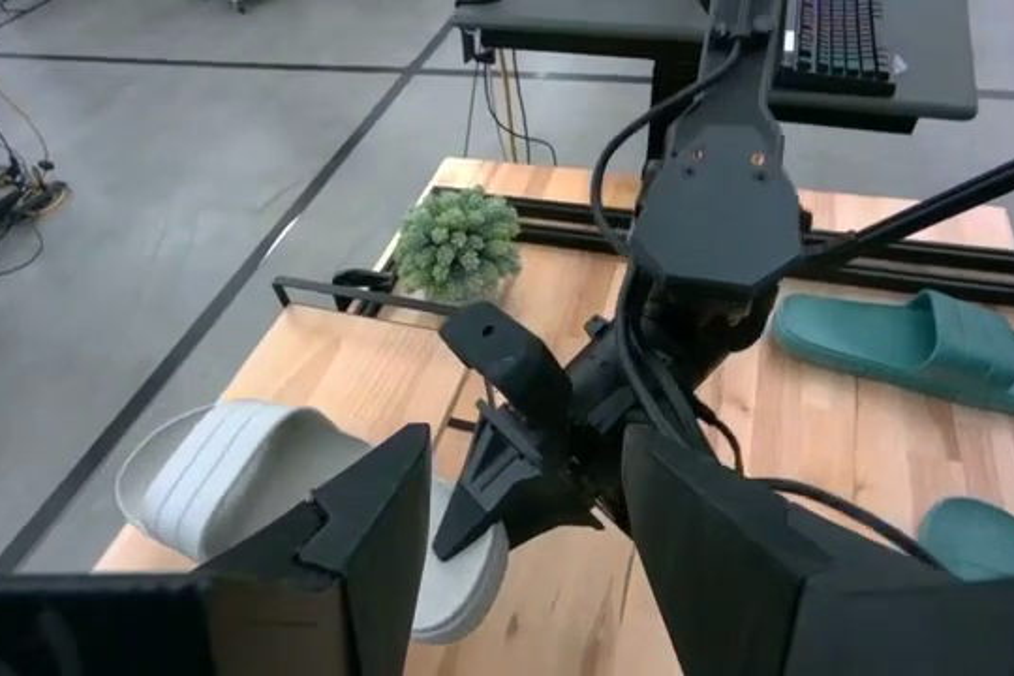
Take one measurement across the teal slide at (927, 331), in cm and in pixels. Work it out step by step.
Real size ≈ 9.8 cm
Edges: (913, 388), (938, 294)
Size in the image = √((938 − 913)² + (388 − 294)²) = 97 px
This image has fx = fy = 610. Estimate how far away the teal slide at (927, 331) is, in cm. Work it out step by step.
Depth = focal length × real size / size in the image = 610 × 9.8 / 97 = 61.6 cm
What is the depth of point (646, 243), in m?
0.24
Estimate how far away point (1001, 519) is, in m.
0.48
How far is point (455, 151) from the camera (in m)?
2.66
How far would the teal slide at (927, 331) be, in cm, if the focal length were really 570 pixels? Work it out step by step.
Depth = focal length × real size / size in the image = 570 × 9.8 / 97 = 57.6 cm
